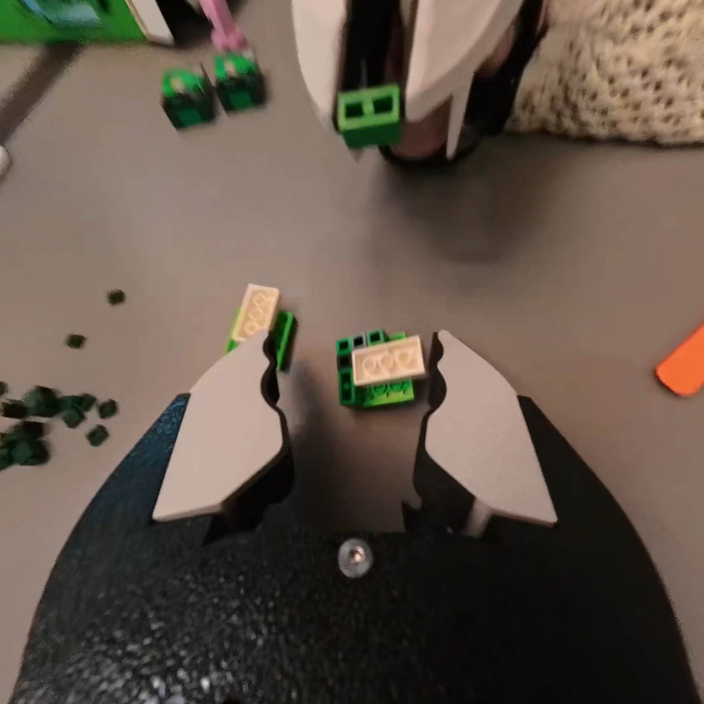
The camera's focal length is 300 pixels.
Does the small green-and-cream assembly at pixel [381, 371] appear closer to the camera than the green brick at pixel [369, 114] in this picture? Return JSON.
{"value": false}
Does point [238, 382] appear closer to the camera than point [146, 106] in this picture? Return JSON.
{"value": true}
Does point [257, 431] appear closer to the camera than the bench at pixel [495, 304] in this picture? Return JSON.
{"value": true}
